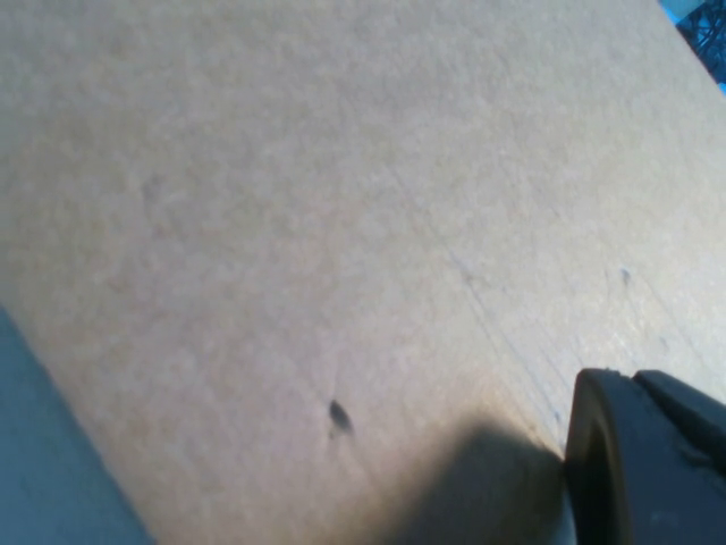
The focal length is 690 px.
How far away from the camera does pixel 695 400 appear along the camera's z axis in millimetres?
102

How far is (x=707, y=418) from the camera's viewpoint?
95mm

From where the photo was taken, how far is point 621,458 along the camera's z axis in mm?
84

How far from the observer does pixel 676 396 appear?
0.10 m

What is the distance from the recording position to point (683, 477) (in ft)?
0.26

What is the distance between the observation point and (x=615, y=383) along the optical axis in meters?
0.11

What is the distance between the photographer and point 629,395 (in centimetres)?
10.3

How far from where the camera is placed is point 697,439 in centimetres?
9.1
